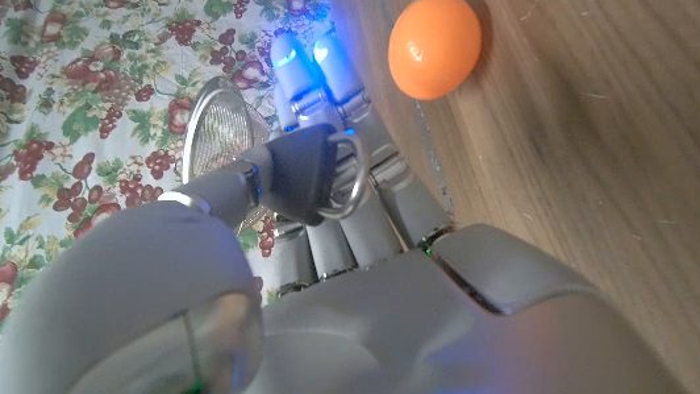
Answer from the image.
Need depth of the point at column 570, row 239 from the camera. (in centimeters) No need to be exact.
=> 20cm
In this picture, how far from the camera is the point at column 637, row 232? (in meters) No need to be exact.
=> 0.16m
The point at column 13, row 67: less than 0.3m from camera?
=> No
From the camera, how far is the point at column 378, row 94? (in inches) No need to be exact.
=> 20in
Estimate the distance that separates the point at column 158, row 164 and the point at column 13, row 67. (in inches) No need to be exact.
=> 17in
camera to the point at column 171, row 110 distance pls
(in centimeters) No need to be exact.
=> 63cm
